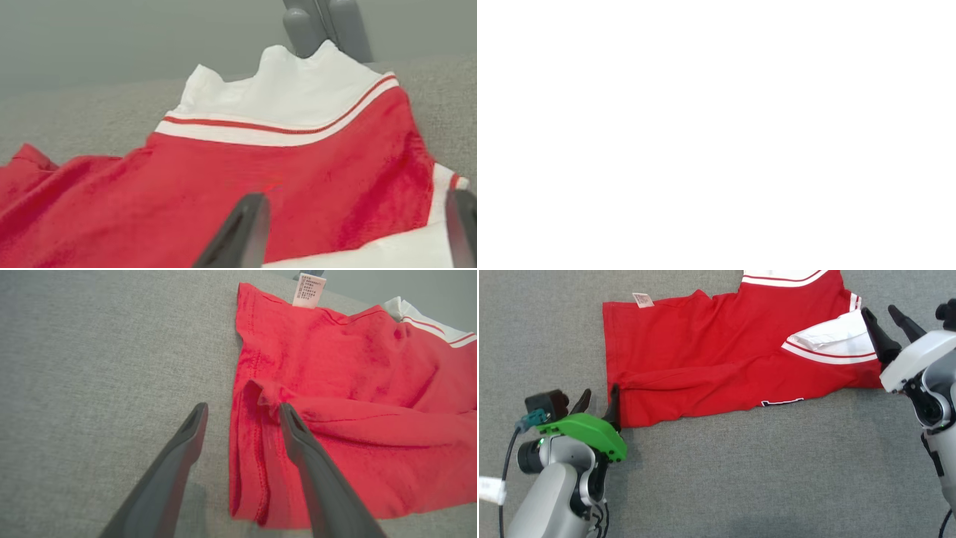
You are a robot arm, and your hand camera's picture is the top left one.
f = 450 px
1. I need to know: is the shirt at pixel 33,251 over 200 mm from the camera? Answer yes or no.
yes
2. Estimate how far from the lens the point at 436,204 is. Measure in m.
0.184 m
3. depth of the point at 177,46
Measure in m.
0.751 m
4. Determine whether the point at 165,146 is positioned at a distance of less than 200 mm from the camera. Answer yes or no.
no
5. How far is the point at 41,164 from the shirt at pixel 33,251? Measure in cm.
6.6 cm
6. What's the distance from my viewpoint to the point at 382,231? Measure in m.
0.193 m
